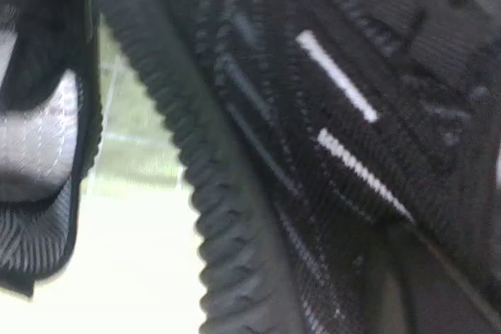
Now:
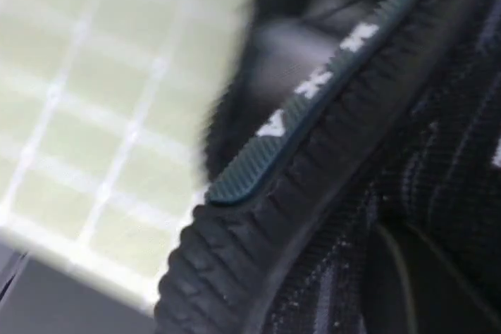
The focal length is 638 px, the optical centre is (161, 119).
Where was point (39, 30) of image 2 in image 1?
out of view
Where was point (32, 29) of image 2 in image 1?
out of view
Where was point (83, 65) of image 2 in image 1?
out of view
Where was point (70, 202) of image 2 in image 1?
out of view
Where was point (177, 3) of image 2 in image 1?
out of view
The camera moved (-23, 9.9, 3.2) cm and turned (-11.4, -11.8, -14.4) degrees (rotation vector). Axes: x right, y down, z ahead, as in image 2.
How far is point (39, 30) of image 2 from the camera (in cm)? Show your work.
Same point in image 1: out of view, so can't triangulate
Depth ≈ 35.5 cm
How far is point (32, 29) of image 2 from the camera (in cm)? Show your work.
Same point in image 1: out of view, so can't triangulate
Depth ≈ 35.5 cm
